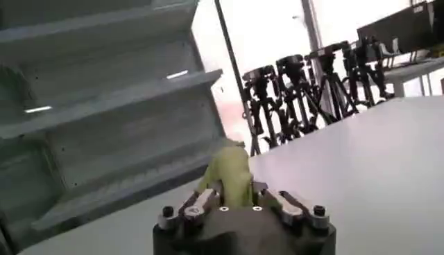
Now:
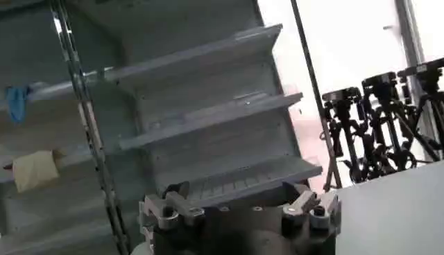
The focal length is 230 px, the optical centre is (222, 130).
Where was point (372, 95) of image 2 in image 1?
[284, 75]
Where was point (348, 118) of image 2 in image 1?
[266, 96]
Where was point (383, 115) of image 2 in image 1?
[294, 92]
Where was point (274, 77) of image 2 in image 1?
[195, 56]
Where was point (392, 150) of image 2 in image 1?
[302, 124]
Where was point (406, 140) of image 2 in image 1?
[313, 115]
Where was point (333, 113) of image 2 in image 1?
[253, 92]
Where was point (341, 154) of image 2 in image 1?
[262, 132]
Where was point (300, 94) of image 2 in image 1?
[220, 71]
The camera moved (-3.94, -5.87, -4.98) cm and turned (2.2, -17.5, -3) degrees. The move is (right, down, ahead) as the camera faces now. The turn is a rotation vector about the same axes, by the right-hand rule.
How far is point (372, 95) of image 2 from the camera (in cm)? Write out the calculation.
Match in image 1: (284, 75)
Lens distortion: small
With the camera's turn undone = (284, 75) rotated by (-2.2, 17.5, 3) degrees = (371, 83)
Parallax in y = 83 - 95 = -12 px
Pixels from centre = 83 - 130 = -47 px
Depth = (focal length × move down - pixels from centre × move ahead) / parallax = (230 × (-5.87) - (-47) × (-4.98)) / (-12) = (-1350.1 - 234.06) / (-12) = -1584.16 / (-12) = 132.0 cm
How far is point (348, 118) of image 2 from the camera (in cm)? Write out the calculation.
Match in image 1: (266, 96)
Lens distortion: small
With the camera's turn undone = (266, 96) rotated by (-2.2, 17.5, 3) degrees = (347, 106)
Parallax in y = 106 - 118 = -12 px
Pixels from centre = 106 - 130 = -24 px
Depth = (focal length × move down - pixels from centre × move ahead) / parallax = (230 × (-5.87) - (-24) × (-4.98)) / (-12) = (-1350.1 - 119.52) / (-12) = -1469.62 / (-12) = 122.5 cm
